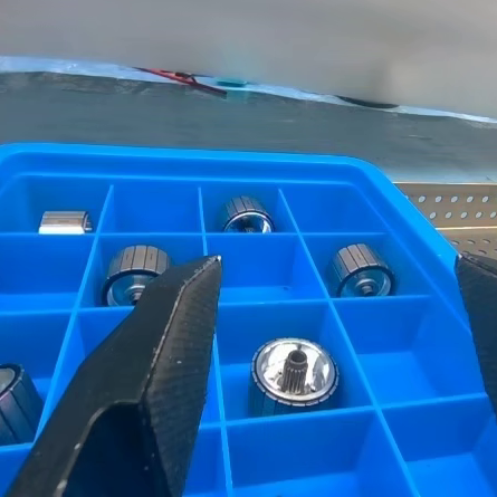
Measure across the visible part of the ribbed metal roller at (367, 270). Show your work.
Real span: about 3.2 cm
Edge pixels: (328, 270), (390, 270)
Span in pixels = 390 - 328 = 62 px
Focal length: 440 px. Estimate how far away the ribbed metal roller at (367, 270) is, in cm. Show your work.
Depth = focal length * real span / span in pixels = 440 * 3.2 / 62 = 22.7 cm
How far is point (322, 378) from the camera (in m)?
0.165
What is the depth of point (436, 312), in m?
0.199
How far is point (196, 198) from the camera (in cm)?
26.8
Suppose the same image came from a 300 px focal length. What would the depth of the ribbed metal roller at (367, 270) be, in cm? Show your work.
Depth = focal length * real span / span in pixels = 300 * 3.2 / 62 = 15.5 cm
